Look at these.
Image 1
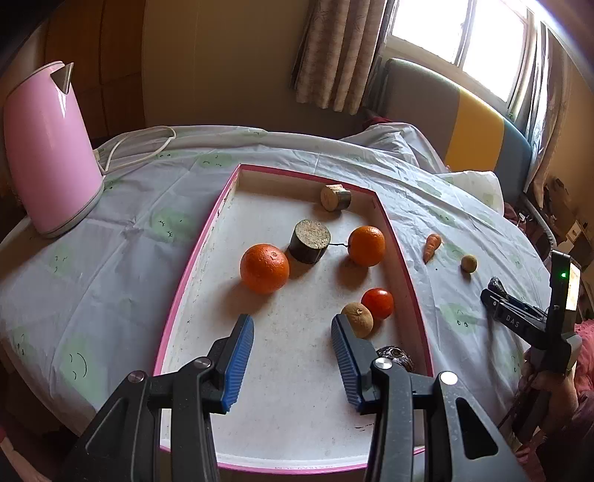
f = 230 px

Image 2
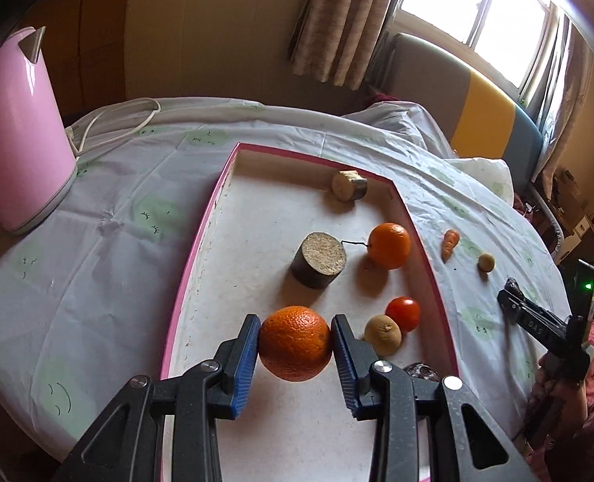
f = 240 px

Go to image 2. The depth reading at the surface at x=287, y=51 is 88 cm.
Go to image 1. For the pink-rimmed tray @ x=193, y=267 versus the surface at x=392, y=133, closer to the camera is the pink-rimmed tray @ x=193, y=267.
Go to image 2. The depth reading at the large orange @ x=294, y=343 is 10 cm.
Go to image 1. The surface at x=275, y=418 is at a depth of 12 cm.
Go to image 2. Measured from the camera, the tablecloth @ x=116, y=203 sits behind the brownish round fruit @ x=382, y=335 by 5 cm.
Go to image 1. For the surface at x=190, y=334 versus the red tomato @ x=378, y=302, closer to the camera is the surface at x=190, y=334.
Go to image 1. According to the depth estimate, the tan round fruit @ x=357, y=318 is 16 cm from the camera.
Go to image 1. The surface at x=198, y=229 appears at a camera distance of 22 cm.
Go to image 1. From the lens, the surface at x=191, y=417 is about 5 cm away.
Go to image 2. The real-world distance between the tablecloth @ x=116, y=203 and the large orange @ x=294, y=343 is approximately 22 cm.
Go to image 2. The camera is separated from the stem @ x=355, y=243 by 22 cm.
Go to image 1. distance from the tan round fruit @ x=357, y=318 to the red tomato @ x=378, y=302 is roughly 3 cm
